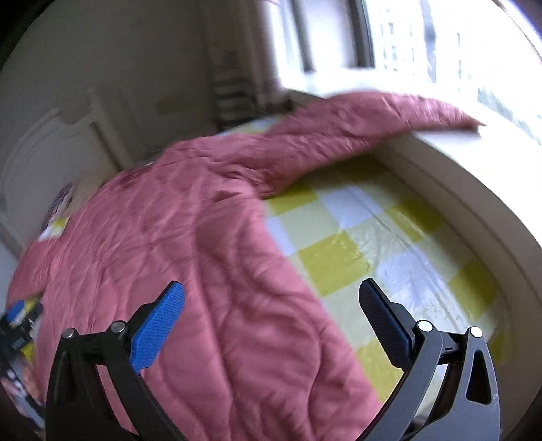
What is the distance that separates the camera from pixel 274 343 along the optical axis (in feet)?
0.439

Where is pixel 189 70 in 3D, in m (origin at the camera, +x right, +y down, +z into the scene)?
(-0.525, -0.971, 0.970)

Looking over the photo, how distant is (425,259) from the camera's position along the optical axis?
6.33 inches

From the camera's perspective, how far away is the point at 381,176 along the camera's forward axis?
0.825 ft

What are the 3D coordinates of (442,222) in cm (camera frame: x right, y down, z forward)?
(18.9, -0.4, 17.8)

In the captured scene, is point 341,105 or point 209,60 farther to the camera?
point 209,60

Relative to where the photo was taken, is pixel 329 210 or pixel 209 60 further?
pixel 209 60

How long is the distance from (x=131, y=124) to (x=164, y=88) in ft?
1.079

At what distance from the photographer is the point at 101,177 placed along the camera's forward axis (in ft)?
3.745

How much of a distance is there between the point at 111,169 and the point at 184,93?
0.760 m

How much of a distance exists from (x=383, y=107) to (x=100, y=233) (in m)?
0.517

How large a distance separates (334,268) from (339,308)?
0.040 metres

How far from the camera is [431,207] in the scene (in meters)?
0.195

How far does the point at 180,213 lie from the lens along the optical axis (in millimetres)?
261

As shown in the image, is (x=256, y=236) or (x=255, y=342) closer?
(x=255, y=342)

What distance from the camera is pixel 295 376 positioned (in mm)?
114

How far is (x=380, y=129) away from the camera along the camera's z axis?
19.5cm

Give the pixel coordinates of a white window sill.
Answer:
(476,173)
